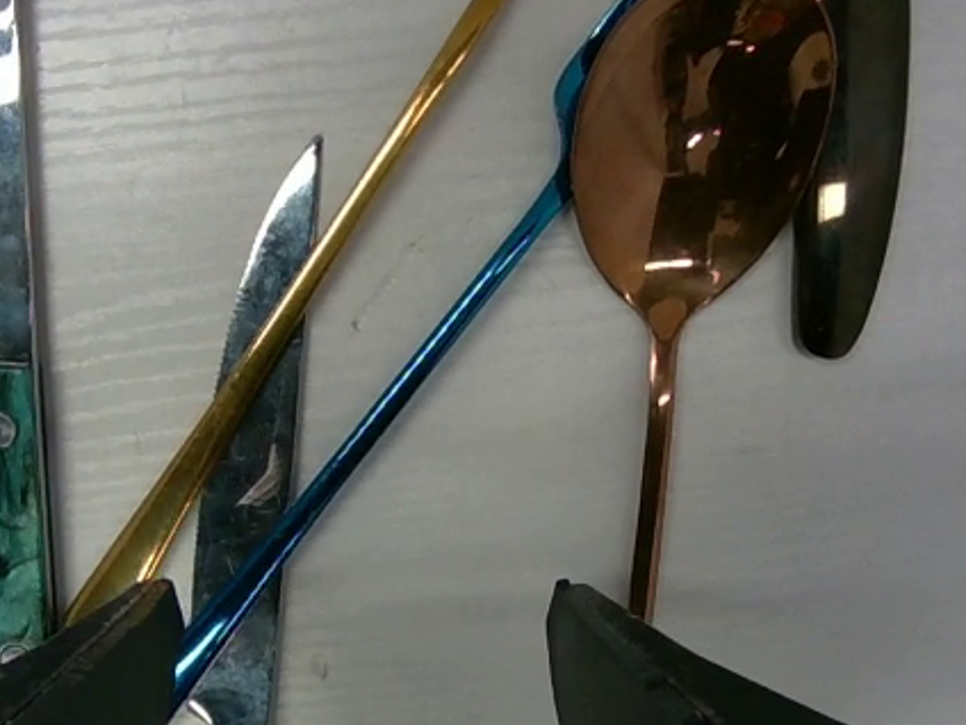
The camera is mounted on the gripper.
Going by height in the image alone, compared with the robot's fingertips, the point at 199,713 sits lower.
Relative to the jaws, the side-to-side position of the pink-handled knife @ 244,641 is 2 cm left.
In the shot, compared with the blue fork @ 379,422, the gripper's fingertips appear lower.
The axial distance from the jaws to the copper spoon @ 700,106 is 4 cm.
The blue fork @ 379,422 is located 3 cm from the end effector's fingertips.
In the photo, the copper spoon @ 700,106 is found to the right of the gripper.
